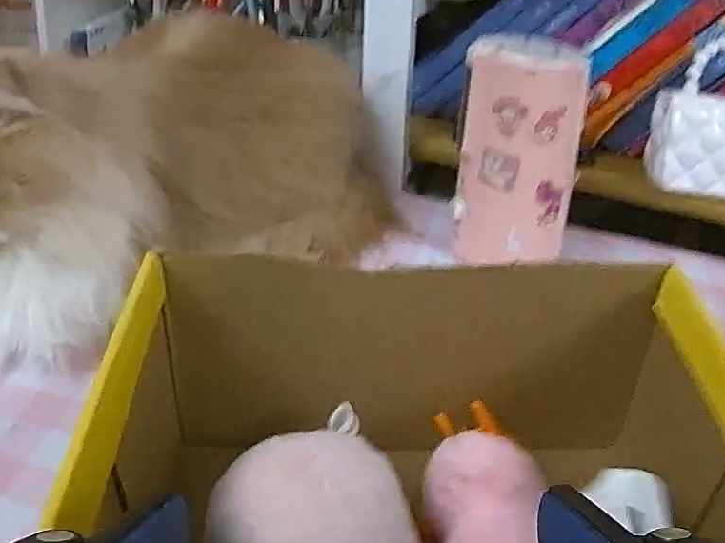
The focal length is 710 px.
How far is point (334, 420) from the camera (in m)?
0.31
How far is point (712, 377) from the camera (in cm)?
26.2
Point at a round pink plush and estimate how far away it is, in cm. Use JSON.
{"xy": [312, 528], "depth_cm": 24.0}
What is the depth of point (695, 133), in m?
0.54
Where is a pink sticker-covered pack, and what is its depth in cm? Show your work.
Location: (522, 147)
Opposite edges: (460, 148), (577, 158)
Span in the image = √((577 − 460)² + (158 − 148)²) = 117 px
Actual span ≈ 8.3 cm
Distance = focal length × actual span / span in the image = 710 × 8.3 / 117 = 50.4 cm
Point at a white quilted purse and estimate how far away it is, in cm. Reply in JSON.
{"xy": [717, 137], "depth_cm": 53.3}
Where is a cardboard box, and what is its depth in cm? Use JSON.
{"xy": [698, 318], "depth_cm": 27.7}
